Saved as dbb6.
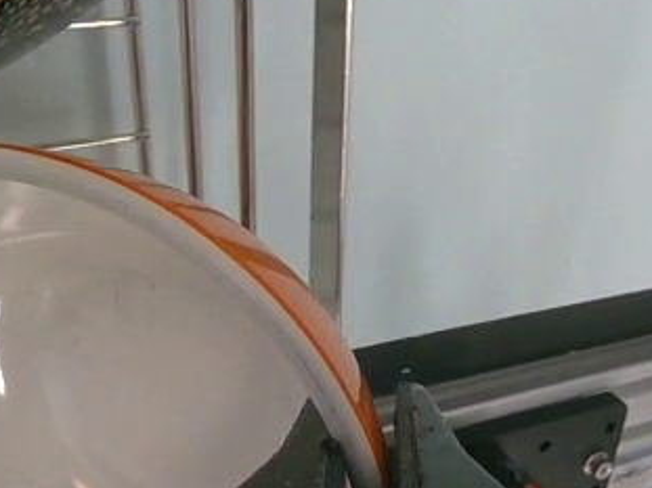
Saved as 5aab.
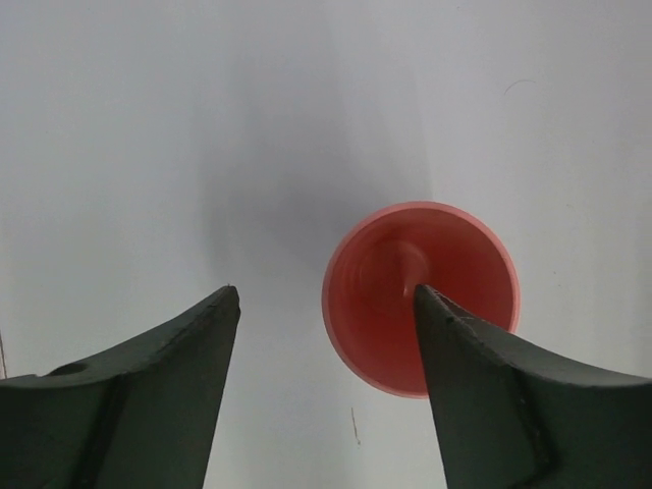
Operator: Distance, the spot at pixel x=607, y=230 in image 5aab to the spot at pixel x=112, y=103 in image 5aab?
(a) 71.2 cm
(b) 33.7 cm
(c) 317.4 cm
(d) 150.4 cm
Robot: b
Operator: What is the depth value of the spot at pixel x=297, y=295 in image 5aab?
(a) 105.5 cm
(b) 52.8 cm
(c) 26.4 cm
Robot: c
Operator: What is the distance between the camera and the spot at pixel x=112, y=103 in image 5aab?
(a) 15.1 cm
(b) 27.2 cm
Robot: b
